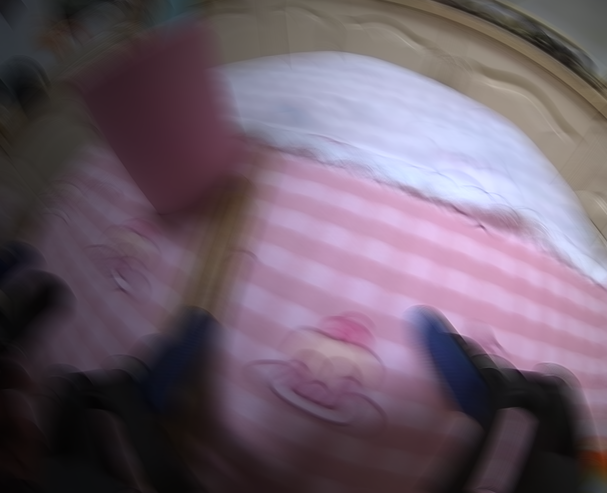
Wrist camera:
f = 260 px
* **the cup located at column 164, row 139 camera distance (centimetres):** 10.5
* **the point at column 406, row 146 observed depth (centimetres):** 16.7
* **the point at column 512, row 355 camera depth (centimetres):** 9.4
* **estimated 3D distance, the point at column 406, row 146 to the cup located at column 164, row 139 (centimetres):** 15.8
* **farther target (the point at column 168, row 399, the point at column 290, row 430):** point at column 290, row 430
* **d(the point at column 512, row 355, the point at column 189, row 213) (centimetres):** 21.0
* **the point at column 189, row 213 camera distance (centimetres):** 15.3
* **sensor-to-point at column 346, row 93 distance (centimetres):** 21.0
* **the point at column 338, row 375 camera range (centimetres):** 10.4
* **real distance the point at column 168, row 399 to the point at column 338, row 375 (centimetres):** 7.2
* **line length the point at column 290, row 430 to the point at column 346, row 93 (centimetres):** 26.1
